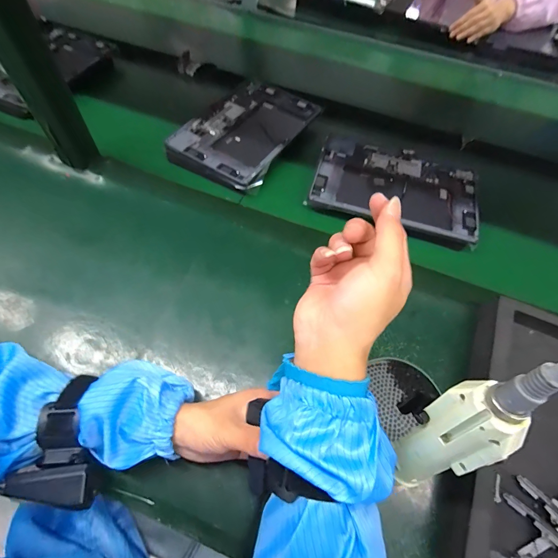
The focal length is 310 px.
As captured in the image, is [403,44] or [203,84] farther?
[403,44]

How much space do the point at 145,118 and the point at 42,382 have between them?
51.6cm

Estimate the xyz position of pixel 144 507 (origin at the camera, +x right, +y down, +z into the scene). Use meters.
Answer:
(-0.133, 0.225, 0.302)

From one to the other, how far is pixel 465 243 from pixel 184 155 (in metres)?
0.451

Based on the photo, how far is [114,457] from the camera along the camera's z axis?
0.273 metres

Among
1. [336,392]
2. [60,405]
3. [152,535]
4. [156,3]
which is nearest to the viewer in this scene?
[336,392]

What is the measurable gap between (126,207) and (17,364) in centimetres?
25.7

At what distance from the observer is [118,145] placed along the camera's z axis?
61.1 centimetres

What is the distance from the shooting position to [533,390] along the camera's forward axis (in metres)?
0.154

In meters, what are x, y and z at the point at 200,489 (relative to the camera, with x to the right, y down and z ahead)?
(-0.080, 0.215, 0.315)

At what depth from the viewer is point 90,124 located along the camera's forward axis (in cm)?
60.4

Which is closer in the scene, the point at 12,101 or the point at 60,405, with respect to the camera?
the point at 60,405

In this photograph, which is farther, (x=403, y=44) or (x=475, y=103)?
(x=403, y=44)

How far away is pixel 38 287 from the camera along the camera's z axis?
0.422 metres

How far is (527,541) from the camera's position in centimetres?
28.9

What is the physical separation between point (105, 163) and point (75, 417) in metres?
0.397

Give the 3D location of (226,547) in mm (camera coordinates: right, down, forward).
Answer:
(-50, 255, 292)

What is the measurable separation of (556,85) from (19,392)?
3.883 feet

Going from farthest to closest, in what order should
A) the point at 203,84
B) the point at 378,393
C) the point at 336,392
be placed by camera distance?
the point at 203,84
the point at 378,393
the point at 336,392

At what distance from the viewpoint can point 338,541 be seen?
0.631 ft

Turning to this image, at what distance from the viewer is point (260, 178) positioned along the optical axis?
0.493 meters

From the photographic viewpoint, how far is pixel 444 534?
0.297 meters

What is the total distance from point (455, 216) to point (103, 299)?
1.710ft
